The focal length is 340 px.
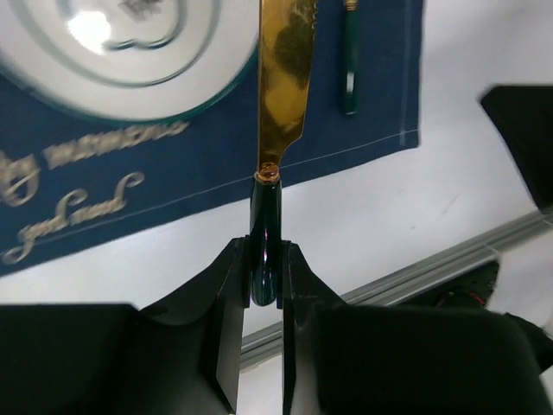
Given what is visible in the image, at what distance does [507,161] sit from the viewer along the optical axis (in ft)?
1.38

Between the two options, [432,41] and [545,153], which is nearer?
[545,153]

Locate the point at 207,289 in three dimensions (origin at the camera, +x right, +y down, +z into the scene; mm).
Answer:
(-18, 21, 91)

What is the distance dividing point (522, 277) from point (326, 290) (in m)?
0.62

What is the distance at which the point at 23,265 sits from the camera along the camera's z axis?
10.26 inches

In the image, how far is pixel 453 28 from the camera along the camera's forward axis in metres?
0.31

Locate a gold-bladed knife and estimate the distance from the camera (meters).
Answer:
(282,78), 0.115 meters

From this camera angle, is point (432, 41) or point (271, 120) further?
point (432, 41)

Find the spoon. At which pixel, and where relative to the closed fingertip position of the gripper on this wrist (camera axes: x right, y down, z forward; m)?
[349,69], offset (0.067, -0.134, 0.132)

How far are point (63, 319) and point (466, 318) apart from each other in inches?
1.62

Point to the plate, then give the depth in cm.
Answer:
(129, 52), 22.2 cm

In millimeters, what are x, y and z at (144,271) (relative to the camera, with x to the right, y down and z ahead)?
(-118, 54, 303)

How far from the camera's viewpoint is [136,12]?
0.703 feet

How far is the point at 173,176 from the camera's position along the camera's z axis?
27.3 cm

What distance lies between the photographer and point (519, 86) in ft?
0.60

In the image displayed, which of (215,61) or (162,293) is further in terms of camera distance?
(162,293)

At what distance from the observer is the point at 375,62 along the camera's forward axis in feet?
0.96

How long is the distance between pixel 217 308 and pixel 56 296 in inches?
10.70

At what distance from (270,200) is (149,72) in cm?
16.2

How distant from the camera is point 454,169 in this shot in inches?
15.42
